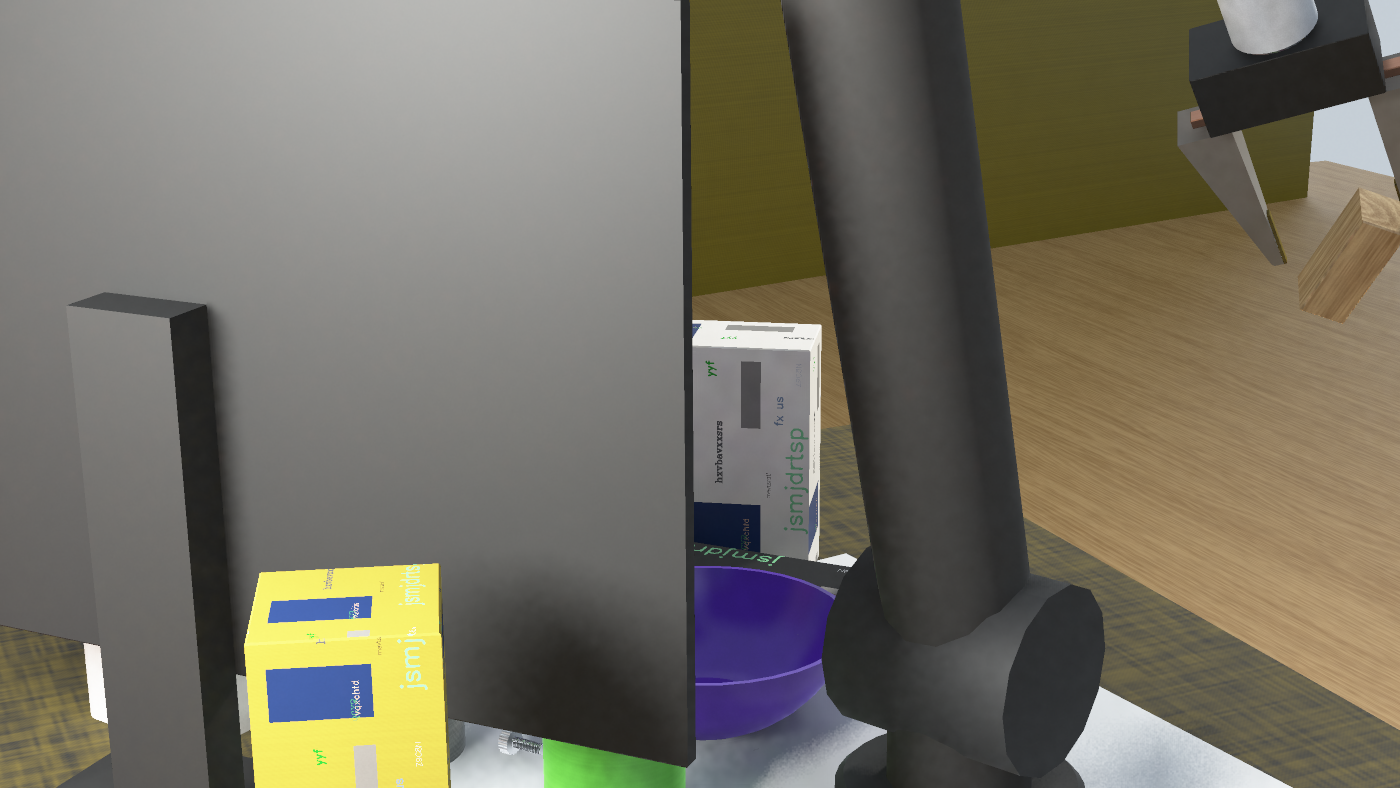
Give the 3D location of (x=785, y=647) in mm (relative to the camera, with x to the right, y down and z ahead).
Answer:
(49, 144, 1175)

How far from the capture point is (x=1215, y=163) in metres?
1.20

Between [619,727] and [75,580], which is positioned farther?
[75,580]

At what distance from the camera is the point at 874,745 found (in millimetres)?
1025

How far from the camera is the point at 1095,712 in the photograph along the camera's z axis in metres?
1.14

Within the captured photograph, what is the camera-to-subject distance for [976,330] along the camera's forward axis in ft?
2.83

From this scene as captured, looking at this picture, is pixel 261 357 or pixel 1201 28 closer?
pixel 261 357

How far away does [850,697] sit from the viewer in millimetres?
970

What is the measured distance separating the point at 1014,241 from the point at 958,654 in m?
5.03

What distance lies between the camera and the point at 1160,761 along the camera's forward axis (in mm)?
1082

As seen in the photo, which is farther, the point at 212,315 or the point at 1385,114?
the point at 1385,114

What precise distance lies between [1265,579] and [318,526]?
2.82 m

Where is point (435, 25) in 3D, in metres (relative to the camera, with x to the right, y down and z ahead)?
(-0.103, -0.143, 0.806)

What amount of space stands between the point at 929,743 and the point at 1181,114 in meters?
0.45

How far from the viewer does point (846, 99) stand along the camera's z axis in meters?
0.81

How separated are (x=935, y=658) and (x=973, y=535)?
0.07 m

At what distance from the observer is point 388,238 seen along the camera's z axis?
2.762ft
